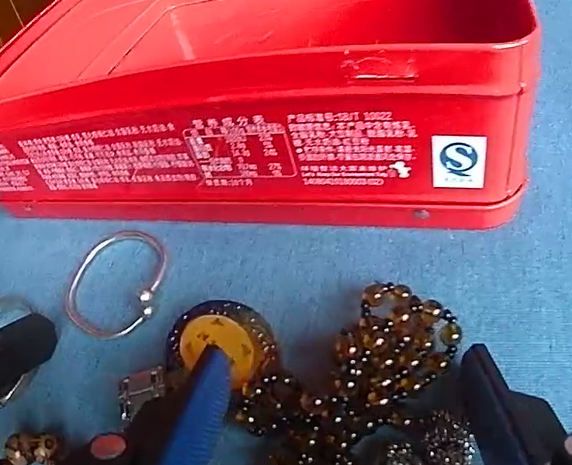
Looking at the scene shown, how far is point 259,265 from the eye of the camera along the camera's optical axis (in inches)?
6.44

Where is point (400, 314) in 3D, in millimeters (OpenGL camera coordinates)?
(30, -22, -123)

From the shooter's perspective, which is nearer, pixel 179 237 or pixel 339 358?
pixel 339 358

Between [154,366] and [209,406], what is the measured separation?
0.05m

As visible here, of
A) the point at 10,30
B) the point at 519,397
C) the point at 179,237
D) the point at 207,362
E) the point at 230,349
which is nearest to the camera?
the point at 519,397

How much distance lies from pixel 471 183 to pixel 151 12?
0.30m

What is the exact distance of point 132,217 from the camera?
194 millimetres

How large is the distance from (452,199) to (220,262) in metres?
0.08

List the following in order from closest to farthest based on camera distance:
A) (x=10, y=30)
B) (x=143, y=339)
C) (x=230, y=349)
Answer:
(x=230, y=349) < (x=143, y=339) < (x=10, y=30)

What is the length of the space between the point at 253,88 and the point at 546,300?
0.11m

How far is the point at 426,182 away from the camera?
0.458 ft

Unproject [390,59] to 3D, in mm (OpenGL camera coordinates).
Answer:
(25, 43, -110)

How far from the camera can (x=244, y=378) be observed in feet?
0.42

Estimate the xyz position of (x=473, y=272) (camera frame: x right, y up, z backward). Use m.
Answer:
(0.058, -0.012, -0.140)

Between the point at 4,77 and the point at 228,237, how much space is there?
0.532 ft

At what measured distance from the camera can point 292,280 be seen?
0.16 meters

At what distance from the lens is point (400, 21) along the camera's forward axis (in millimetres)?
256

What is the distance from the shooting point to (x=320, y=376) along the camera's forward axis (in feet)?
0.43

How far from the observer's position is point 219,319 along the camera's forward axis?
140 millimetres

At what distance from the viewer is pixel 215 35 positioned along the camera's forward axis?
0.30m

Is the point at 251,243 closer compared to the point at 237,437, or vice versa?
the point at 237,437

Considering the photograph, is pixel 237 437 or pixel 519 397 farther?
pixel 237 437

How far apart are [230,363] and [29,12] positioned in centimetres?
265.5
